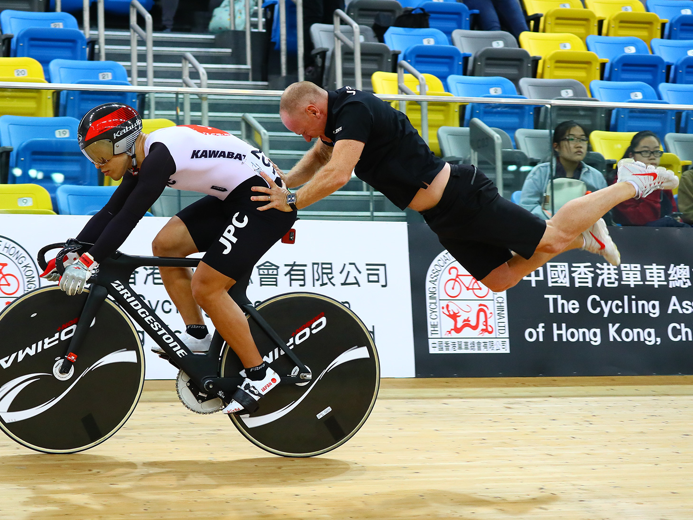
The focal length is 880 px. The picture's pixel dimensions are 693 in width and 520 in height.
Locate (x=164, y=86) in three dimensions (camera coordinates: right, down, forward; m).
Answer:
(-1.84, -1.75, 8.84)

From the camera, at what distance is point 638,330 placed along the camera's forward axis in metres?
6.70

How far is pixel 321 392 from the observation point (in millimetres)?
3907

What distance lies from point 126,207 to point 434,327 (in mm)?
3360

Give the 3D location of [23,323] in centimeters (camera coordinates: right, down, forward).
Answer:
(-135, 26, 363)

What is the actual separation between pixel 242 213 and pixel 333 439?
3.65 feet

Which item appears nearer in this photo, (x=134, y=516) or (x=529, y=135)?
(x=134, y=516)

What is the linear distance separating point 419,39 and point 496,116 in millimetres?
3717

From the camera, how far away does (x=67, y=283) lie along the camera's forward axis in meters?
3.42

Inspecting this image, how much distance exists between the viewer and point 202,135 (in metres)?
3.61

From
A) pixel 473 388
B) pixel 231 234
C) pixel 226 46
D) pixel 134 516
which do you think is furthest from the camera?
pixel 226 46

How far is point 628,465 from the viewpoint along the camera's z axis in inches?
150

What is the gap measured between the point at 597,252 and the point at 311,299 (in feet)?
4.77

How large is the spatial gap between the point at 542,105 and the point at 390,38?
3608mm

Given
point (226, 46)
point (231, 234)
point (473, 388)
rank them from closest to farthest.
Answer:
point (231, 234)
point (473, 388)
point (226, 46)

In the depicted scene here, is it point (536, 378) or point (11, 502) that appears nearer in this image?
point (11, 502)

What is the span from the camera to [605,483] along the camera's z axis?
349cm

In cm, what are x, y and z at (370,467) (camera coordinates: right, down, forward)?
(10, 88, 374)

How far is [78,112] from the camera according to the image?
20.0 feet

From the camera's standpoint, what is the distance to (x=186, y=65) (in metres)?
8.47

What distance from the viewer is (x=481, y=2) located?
35.6ft

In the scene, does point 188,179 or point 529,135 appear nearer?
point 188,179

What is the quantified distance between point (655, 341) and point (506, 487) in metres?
3.70
